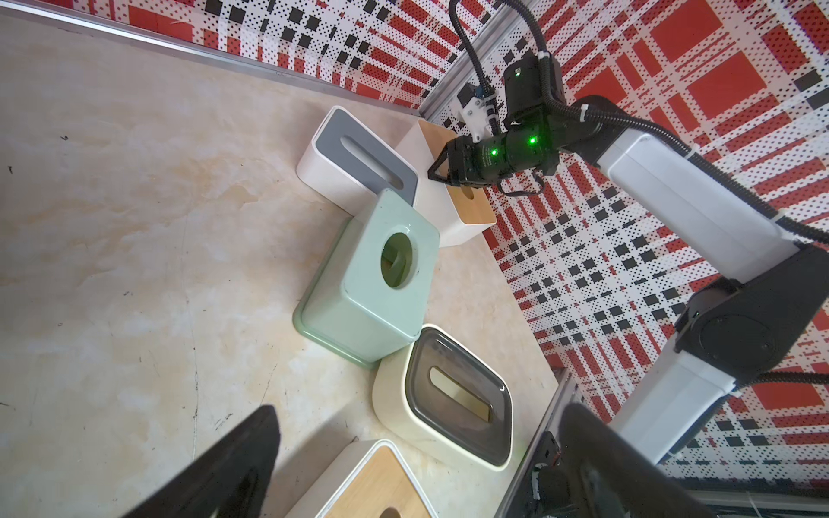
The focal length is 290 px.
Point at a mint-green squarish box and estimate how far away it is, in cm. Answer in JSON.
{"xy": [361, 310], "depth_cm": 29.2}
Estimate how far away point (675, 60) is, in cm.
50.6
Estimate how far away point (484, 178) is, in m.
0.446
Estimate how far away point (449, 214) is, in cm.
50.4
